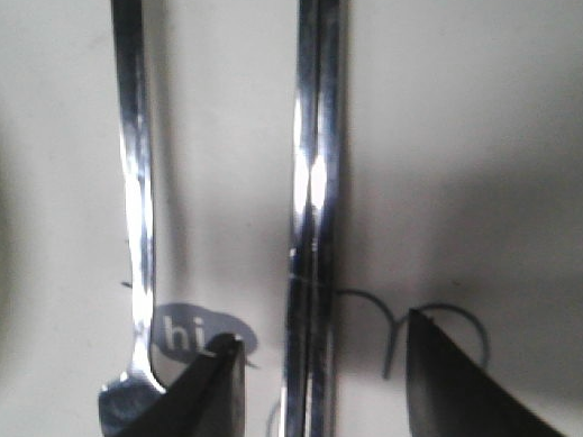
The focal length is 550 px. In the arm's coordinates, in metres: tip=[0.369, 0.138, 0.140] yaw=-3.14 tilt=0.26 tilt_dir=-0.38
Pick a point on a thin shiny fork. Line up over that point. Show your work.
Thin shiny fork: pixel (125, 398)
Going straight down, the gripper lands at: (352, 325)
Error right in the picture ≈ -0.056 m
Error up in the picture ≈ -0.017 m
Picture right, in the arm's axes = (cos(yaw), sin(yaw)) = (cos(-3.14), sin(-3.14)) = (-1.000, -0.002)
Picture up, in the arm's axes = (-sin(yaw), cos(yaw)) = (0.002, -1.000)
Move = error right × picture right + error up × picture up = -0.056 × (-1.000, -0.002) + (-0.017) × (0.002, -1.000) = (0.056, 0.017) m
Target = tip + move = (0.369, 0.138) + (0.056, 0.017) = (0.425, 0.155) m
Length of the move = √(0.056² + 0.017²) = 0.059 m
Already lined up (within 0.02 m)? 0.059 ≥ 0.02, so no
